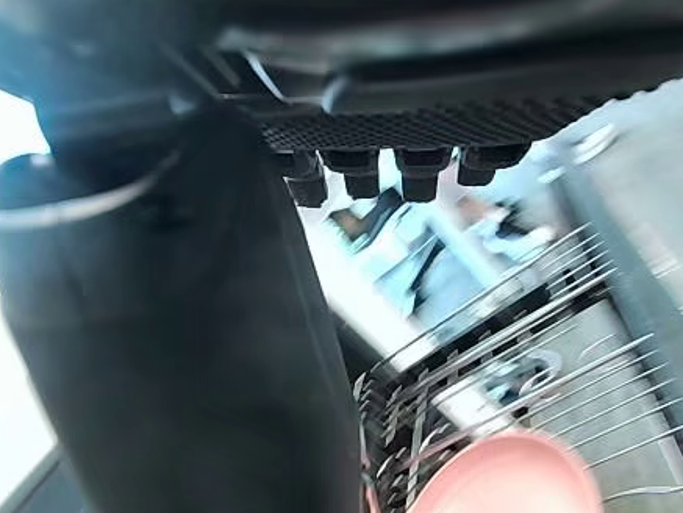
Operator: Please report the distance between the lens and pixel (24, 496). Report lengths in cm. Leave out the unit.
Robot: 28.8
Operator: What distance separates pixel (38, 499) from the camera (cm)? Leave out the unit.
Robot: 29.3
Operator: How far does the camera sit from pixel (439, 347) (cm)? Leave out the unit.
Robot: 58.4
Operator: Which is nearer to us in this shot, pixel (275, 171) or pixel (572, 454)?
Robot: pixel (275, 171)
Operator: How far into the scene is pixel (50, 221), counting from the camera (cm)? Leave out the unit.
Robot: 5.1
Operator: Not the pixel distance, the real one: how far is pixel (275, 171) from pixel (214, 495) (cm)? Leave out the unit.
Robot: 4.3
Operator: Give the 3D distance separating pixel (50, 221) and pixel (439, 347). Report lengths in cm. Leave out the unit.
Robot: 56.7
